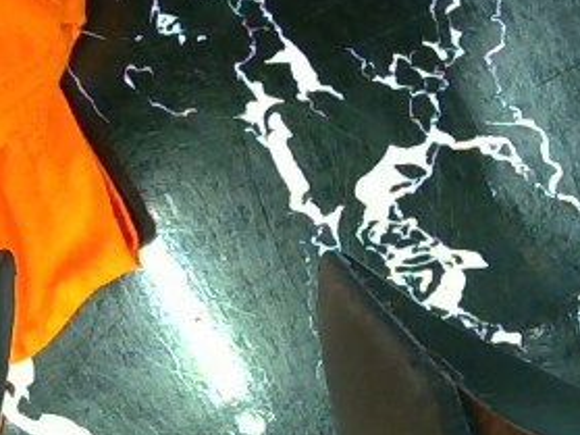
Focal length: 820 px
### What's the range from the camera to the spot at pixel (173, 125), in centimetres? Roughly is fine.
Around 23 cm.

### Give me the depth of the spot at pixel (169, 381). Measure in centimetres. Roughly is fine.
Around 26 cm.

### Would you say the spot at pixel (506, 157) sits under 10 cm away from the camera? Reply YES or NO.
NO.

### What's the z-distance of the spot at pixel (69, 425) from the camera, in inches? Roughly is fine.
Around 11 in.

